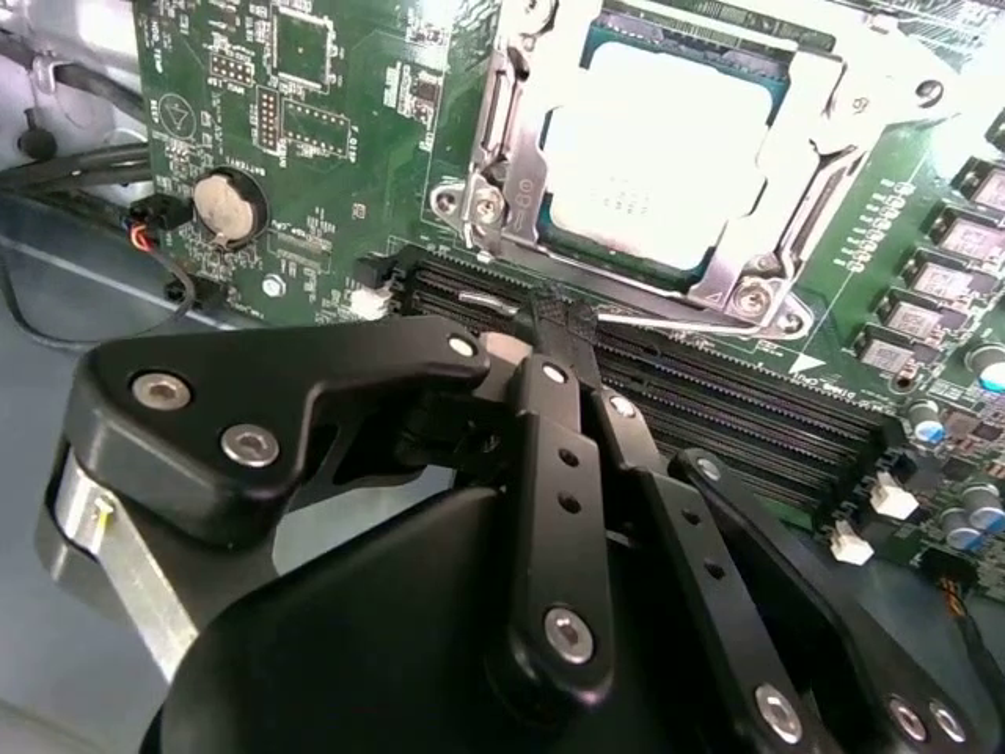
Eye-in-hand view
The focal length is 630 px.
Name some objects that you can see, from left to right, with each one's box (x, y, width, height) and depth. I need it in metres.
- black cable: [0, 143, 149, 49]; 0.210 m
- black cable: [0, 31, 144, 92]; 0.197 m
- black cable: [20, 190, 102, 46]; 0.228 m
- black cable: [27, 163, 125, 30]; 0.204 m
- green motherboard: [135, 0, 870, 562]; 0.163 m
- metal CPU socket: [429, 0, 529, 339]; 0.138 m

